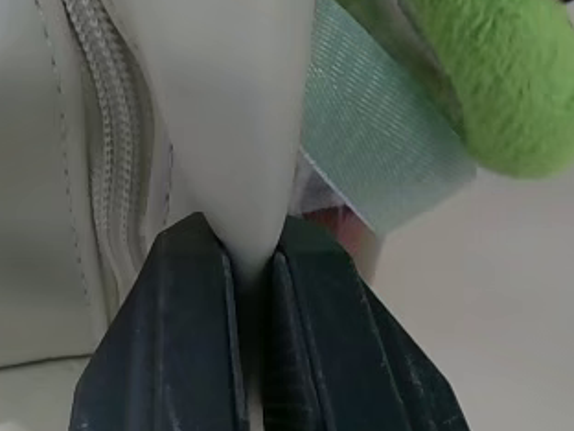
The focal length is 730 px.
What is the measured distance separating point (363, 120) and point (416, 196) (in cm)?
1.9

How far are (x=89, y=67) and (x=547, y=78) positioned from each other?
0.067 metres

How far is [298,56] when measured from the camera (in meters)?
0.084

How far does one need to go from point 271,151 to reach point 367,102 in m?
0.038

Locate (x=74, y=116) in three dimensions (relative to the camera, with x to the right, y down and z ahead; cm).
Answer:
(-3.0, -1.4, 9.9)

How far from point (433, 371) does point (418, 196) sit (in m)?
0.061

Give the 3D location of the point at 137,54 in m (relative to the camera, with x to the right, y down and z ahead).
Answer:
(-0.019, -0.020, 0.089)

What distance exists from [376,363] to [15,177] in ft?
0.213

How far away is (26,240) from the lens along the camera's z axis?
11.5 centimetres

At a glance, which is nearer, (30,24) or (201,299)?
(201,299)

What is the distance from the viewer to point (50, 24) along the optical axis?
0.092m

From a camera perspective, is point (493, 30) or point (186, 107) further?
point (493, 30)

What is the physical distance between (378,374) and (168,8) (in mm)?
46

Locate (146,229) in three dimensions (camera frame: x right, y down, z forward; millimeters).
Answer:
(-21, 2, 108)

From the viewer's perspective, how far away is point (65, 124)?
0.327 feet

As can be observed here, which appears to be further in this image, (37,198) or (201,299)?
(37,198)

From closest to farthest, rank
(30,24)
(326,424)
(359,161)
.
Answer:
(326,424)
(30,24)
(359,161)

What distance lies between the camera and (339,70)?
4.37 inches

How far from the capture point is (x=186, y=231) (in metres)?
0.081

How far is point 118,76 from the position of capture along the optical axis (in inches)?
3.70

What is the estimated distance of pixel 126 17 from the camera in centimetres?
8.7

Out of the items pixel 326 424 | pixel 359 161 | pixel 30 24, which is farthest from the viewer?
pixel 359 161

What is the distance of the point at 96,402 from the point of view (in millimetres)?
63
